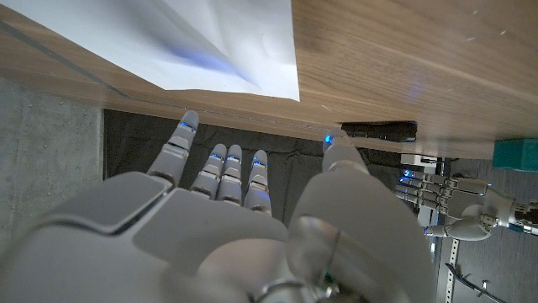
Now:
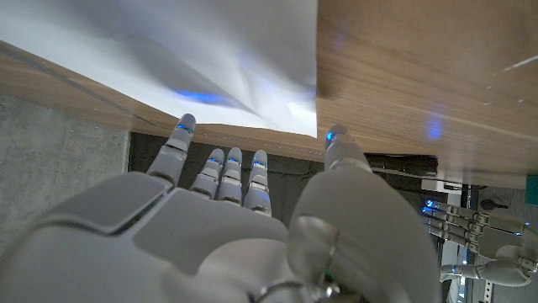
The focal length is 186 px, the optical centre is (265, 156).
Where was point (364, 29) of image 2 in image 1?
out of view
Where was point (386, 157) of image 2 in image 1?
[367, 125]
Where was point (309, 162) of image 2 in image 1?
[295, 139]
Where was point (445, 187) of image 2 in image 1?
[421, 160]
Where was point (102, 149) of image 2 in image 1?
[71, 127]
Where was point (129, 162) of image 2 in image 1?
[105, 143]
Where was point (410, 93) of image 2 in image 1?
[394, 26]
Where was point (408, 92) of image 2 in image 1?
[392, 25]
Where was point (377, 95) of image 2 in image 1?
[359, 33]
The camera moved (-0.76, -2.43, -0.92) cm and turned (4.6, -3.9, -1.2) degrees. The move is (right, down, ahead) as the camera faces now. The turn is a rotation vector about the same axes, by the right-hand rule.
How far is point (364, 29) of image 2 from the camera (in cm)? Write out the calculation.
In image 1: out of view, so can't triangulate
Estimated depth ~ 8.0 cm
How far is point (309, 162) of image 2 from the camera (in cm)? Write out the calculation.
In image 1: (295, 139)
Lens distortion: small
Without the rotation = (295, 139) rotated by (-4.6, 3.9, 1.2) degrees = (308, 155)
Disparity in y = 155 - 162 = -7 px, too small to triangulate
Estimated depth ~ 88.1 cm
